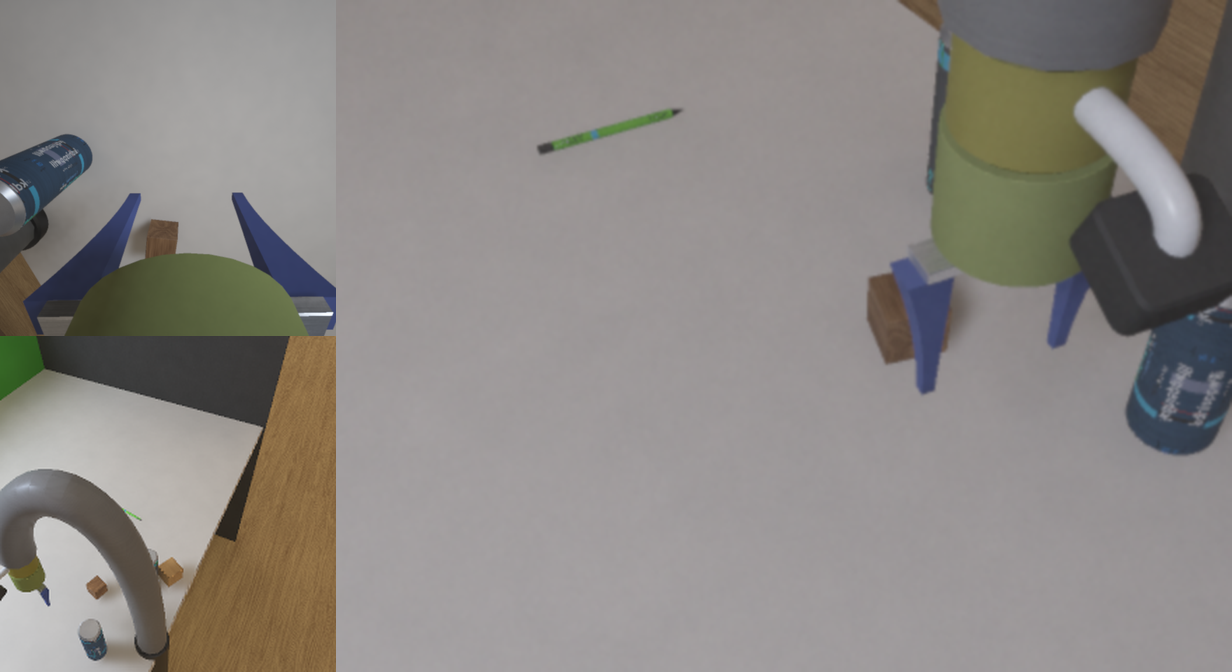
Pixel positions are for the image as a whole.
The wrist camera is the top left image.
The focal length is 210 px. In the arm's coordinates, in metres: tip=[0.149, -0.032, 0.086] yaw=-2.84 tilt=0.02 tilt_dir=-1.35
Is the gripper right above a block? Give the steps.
Block: at (161, 238)
Where the gripper would land: (186, 141)
Offset right in the image ≈ -0.032 m
Offset up in the image ≈ -0.120 m
Image right, in the arm's axes = (cos(yaw), sin(yaw)) = (cos(-2.84), sin(-2.84)) = (-0.955, -0.297)
Image up, in the arm's axes = (-sin(yaw), cos(yaw)) = (0.297, -0.955)
Move = offset right × image right + offset up × image up = -0.032 × (-0.955, -0.297) + (-0.120) × (0.297, -0.955) = (-0.005, 0.124) m
Goal = tip + move = (0.149, -0.032) + (-0.005, 0.124) = (0.144, 0.092) m
Distance to move = √((-0.005)² + 0.124²) = 0.124 m
Lined up (within 0.02 m)? 0.124 ≥ 0.02, so no
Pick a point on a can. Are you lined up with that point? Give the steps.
Can: at (23, 184)
Where the gripper would land: (186, 141)
Offset right in the image ≈ -0.124 m
Offset up in the image ≈ -0.002 m
Image right, in the arm's axes = (cos(yaw), sin(yaw)) = (cos(-2.84), sin(-2.84)) = (-0.955, -0.297)
Image up, in the arm's axes = (-sin(yaw), cos(yaw)) = (0.297, -0.955)
Move = offset right × image right + offset up × image up = -0.124 × (-0.955, -0.297) + (-0.002) × (0.297, -0.955) = (0.118, 0.039) m
Goal = tip + move = (0.149, -0.032) + (0.118, 0.039) = (0.267, 0.007) m
Distance to move = √(0.118² + 0.039²) = 0.124 m
Lined up (within 0.02 m)? 0.124 ≥ 0.02, so no
